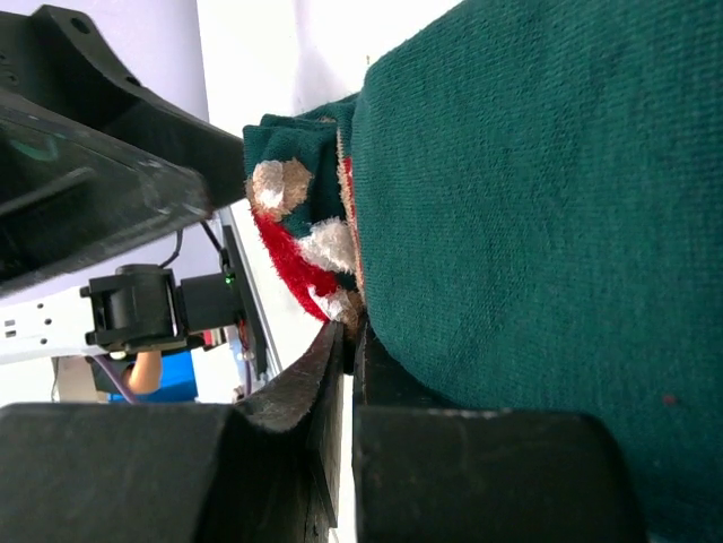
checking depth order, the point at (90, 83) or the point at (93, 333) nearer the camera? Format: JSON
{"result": "point at (90, 83)"}
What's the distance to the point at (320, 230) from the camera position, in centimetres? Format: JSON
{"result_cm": 12.5}
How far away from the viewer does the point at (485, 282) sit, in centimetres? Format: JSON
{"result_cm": 8.0}
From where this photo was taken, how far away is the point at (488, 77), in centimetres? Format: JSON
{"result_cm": 7.3}
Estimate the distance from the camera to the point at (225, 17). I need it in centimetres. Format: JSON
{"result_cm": 33.5}
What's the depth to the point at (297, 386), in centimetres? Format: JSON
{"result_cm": 8.6}
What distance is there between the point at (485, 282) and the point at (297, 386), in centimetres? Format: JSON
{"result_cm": 4.0}
